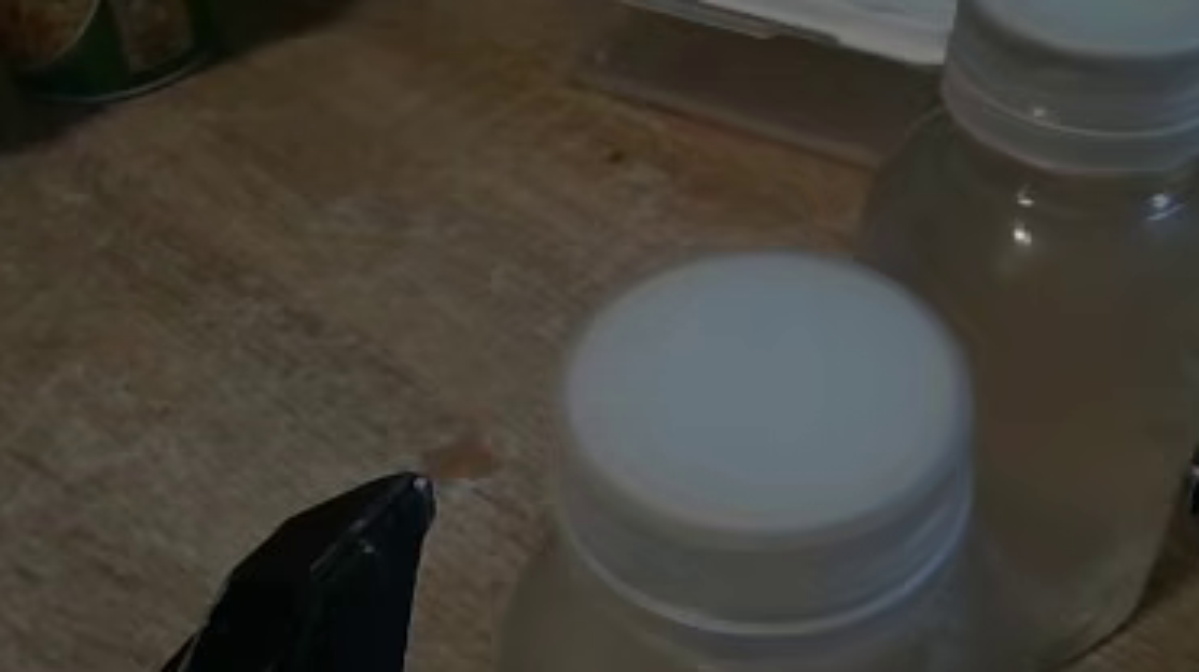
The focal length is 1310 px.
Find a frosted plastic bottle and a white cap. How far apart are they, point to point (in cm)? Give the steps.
Frosted plastic bottle: at (1061, 214), depth ≈ 17.1 cm
White cap: at (767, 408), depth ≈ 11.8 cm
Gap across the image ≈ 4.6 cm
Depth gap = 17.1 − 11.8 = 5.3 cm
Distance = √(gap across the image² + depth gap²) = √(4.6² + 5.3²) = 7.0 cm
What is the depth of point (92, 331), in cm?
31.5
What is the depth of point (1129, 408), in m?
0.189
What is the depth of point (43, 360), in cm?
30.9
